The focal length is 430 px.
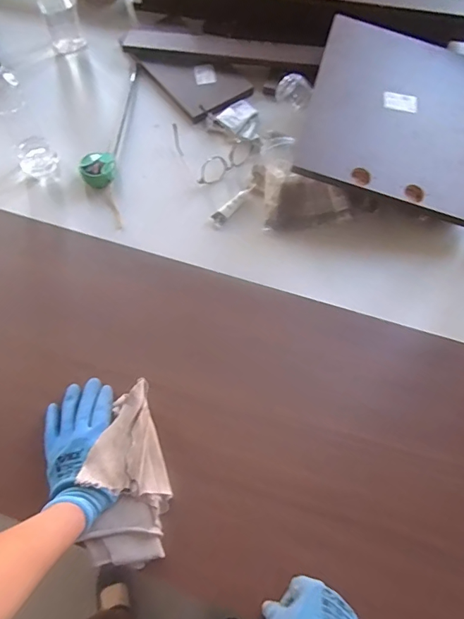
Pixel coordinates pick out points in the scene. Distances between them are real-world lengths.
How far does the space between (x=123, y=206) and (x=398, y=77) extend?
1.945ft

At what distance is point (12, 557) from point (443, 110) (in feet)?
3.167

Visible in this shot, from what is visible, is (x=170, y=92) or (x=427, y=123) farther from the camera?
(x=170, y=92)

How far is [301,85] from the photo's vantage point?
0.853 m

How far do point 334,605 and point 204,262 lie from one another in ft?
1.768

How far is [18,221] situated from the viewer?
76.5 cm

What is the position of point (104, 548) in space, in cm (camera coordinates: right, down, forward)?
(-16.0, 30.1, 54.2)

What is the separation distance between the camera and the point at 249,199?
2.631 feet

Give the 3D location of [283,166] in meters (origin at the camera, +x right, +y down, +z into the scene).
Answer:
(0.094, -0.260, 0.780)

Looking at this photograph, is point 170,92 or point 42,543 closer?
point 42,543

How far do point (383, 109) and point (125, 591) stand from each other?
1330 mm

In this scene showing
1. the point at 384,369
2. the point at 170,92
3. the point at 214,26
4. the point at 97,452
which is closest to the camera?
the point at 97,452

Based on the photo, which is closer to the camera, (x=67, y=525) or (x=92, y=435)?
(x=67, y=525)

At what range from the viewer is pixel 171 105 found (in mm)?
924

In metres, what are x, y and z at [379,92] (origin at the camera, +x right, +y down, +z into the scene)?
(0.280, -0.414, 0.819)

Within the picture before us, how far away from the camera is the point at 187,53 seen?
0.967 m

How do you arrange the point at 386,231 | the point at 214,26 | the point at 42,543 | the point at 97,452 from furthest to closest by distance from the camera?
the point at 214,26, the point at 386,231, the point at 97,452, the point at 42,543

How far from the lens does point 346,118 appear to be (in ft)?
2.551

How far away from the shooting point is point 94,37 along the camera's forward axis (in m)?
1.008

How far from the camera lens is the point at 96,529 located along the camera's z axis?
0.548 meters

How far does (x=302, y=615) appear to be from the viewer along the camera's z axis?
1.470 ft

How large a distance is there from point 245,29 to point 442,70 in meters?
0.461

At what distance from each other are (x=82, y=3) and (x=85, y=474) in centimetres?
115.5
